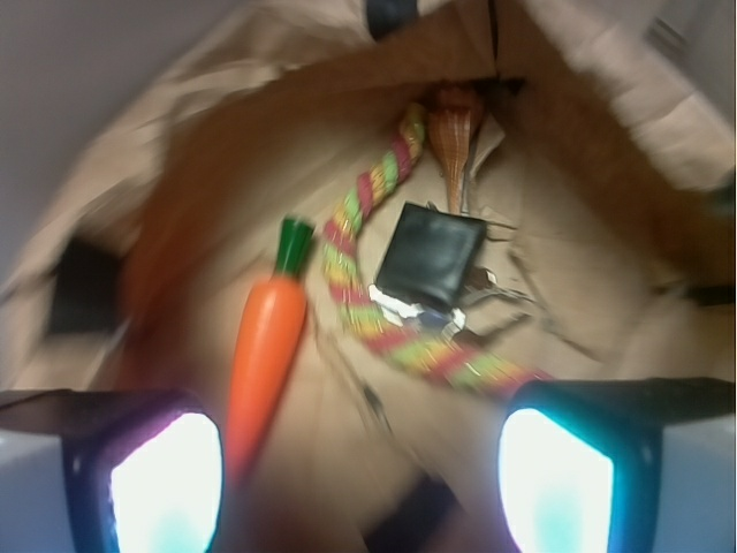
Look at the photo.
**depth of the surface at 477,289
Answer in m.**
That's 0.196 m.

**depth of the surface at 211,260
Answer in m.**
That's 0.209 m.

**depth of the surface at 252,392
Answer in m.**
That's 0.179 m.

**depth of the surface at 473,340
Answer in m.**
That's 0.188 m.

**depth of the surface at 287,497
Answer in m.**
That's 0.180 m.

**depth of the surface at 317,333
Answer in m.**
That's 0.195 m.

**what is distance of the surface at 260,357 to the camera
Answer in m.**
It's 0.181 m away.

